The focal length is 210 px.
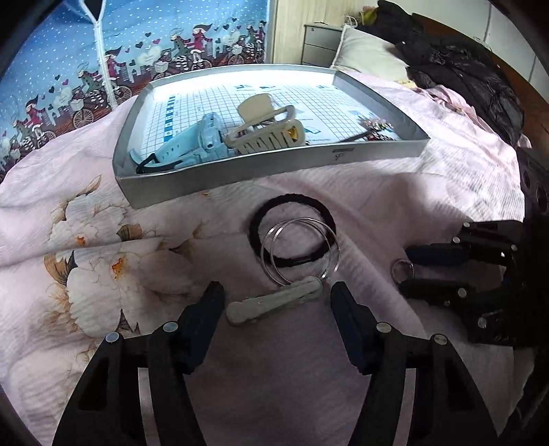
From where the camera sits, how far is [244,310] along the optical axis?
108 mm

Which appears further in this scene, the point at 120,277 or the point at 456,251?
the point at 456,251

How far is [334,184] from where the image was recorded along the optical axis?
17.2cm

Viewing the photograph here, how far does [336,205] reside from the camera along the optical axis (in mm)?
159

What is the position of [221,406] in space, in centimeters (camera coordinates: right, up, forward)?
(-2.7, -8.7, 7.6)

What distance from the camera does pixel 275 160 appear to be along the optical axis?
15.5 cm

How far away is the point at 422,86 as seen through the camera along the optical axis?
0.494 meters

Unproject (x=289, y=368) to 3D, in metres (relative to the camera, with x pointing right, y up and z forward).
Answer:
(0.007, -0.069, 0.090)

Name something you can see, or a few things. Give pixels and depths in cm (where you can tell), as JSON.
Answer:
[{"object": "grey hair clip", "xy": [275, 304], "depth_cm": 11.2}, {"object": "flowered pin", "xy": [376, 125], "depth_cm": 23.7}, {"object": "pillow", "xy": [371, 51]}, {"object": "blue watch", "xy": [192, 144], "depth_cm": 16.0}, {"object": "black hair tie", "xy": [254, 226]}, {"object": "silver tray", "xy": [213, 178], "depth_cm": 14.9}]

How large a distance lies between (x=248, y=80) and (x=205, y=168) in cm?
25.8

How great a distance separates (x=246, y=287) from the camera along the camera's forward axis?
11.9 cm

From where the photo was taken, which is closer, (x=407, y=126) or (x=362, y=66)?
(x=407, y=126)

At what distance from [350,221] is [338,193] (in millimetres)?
30

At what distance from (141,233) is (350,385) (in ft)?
0.536

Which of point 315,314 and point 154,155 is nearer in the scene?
point 315,314

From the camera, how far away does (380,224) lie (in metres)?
0.152

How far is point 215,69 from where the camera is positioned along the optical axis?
0.258 metres

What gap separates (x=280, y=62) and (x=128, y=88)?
2.739 feet
